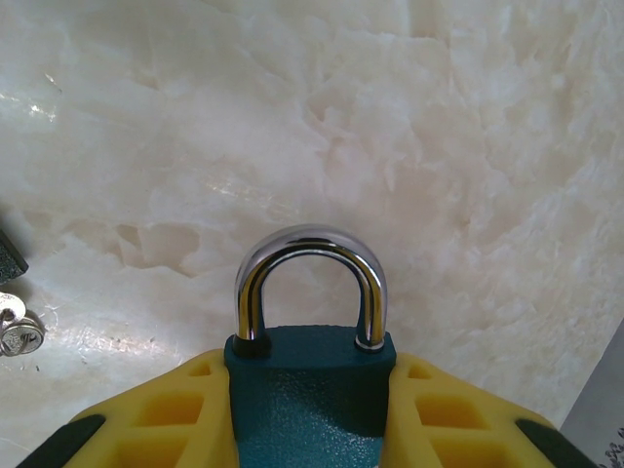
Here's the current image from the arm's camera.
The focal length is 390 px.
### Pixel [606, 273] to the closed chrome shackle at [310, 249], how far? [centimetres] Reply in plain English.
Straight-line distance, pixel [606, 273] to the closed chrome shackle at [310, 249]: 50 centimetres.

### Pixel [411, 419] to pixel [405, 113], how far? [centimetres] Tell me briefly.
Straight-line distance, pixel [411, 419] to pixel [405, 113]: 21 centimetres.

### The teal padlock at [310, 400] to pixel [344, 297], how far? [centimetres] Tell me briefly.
Straight-line distance, the teal padlock at [310, 400] to pixel [344, 297]: 18 centimetres.

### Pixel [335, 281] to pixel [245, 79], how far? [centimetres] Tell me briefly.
Straight-line distance, pixel [335, 281] to pixel [245, 79]: 13 centimetres.

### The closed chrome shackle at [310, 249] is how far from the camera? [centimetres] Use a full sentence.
From the viewpoint of this photo, the closed chrome shackle at [310, 249] is 8 centimetres away.

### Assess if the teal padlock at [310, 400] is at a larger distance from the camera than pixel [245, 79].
No.

